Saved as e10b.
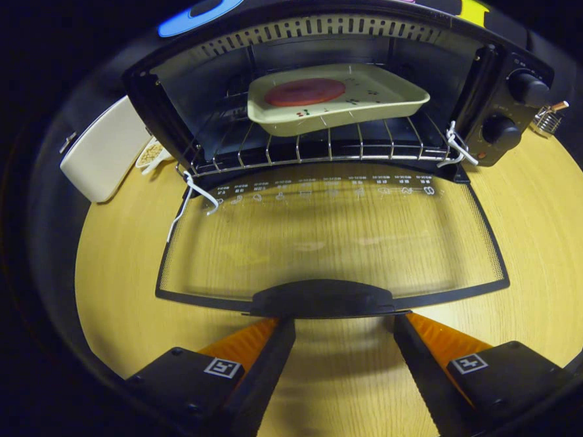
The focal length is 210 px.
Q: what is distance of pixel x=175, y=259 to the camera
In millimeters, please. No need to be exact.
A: 194 mm.
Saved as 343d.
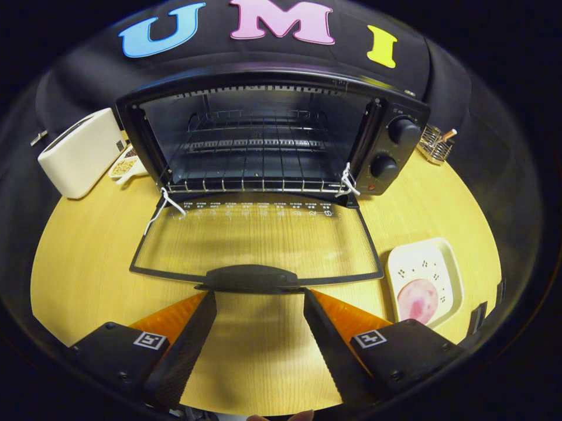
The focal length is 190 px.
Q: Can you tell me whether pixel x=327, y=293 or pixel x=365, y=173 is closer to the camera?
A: Pixel x=327, y=293.
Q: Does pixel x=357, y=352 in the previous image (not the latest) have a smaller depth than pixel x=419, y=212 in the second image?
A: Yes.
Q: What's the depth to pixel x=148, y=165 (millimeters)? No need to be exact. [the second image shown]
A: 203 mm.
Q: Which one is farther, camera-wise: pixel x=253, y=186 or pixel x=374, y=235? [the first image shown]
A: Pixel x=253, y=186.
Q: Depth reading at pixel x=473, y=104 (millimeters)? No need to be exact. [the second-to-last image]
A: 95 mm.
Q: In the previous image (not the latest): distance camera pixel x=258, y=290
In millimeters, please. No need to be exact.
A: 160 mm.
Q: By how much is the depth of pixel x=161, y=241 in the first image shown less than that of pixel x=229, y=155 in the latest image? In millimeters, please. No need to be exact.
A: 83 mm.
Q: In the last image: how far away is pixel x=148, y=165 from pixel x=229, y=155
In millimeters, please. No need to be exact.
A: 133 mm.
